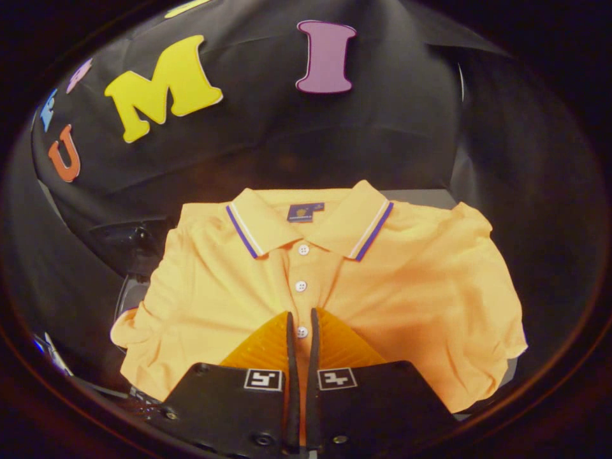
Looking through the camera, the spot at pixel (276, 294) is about 0.153 m away.
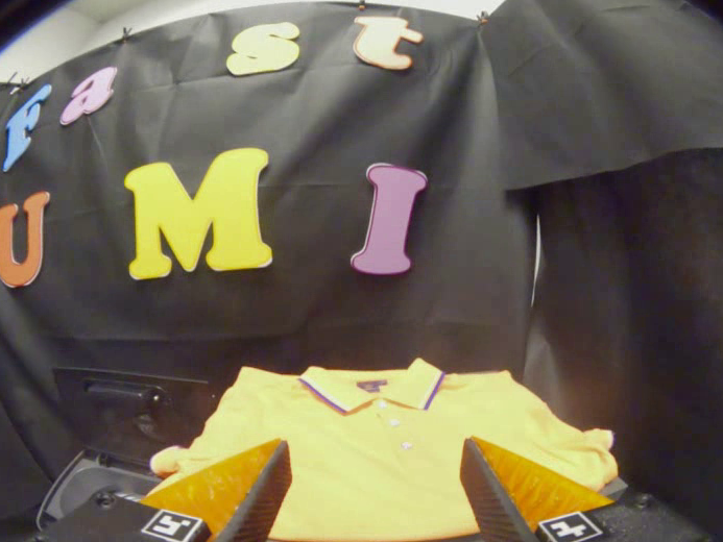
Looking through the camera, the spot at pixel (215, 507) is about 0.071 m away.
